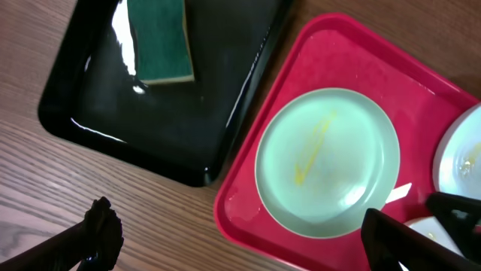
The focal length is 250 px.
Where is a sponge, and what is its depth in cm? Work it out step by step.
Pixel: (155, 15)
Edges: (137, 43), (187, 37)
Span in pixels = √((187 − 137)² + (43 − 37)²) = 50 px
True span ≈ 5.0 cm
Distance from the camera = focal length × true span ÷ span in pixels = 250 × 5.0 ÷ 50 = 25.0 cm
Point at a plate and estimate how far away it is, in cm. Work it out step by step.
Pixel: (328, 156)
Edges: (270, 213), (383, 111)
Span in pixels = √((383 − 270)² + (213 − 111)²) = 152 px
True span ≈ 18.4 cm
Distance from the camera = focal length × true span ÷ span in pixels = 250 × 18.4 ÷ 152 = 30.3 cm
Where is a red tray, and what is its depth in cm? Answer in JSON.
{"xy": [341, 56], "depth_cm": 29.8}
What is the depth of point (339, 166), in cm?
31.4
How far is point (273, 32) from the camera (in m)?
0.280
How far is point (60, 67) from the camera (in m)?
0.230
